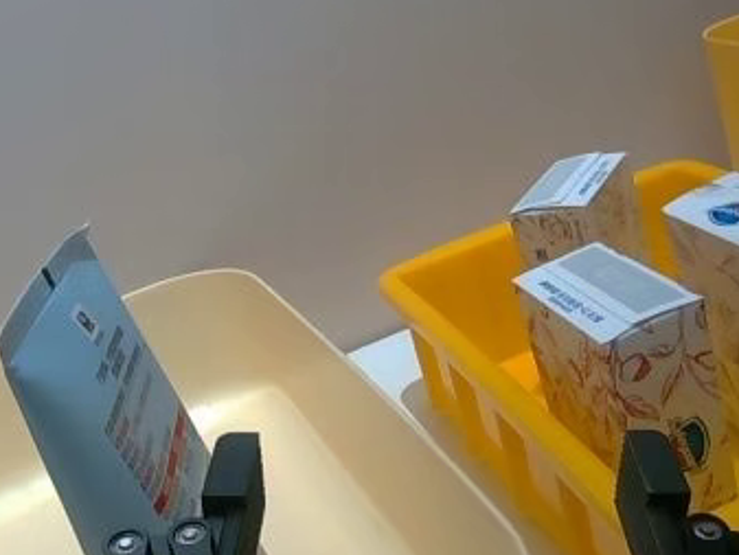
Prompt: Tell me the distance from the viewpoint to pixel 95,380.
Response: 19.0 centimeters

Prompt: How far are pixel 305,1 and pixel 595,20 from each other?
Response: 17.6 centimeters

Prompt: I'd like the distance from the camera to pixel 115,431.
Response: 18.8 centimeters

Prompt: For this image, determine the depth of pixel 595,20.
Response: 50.9 centimeters

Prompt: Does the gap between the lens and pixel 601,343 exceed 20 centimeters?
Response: yep

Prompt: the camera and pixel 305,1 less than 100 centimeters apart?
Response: yep

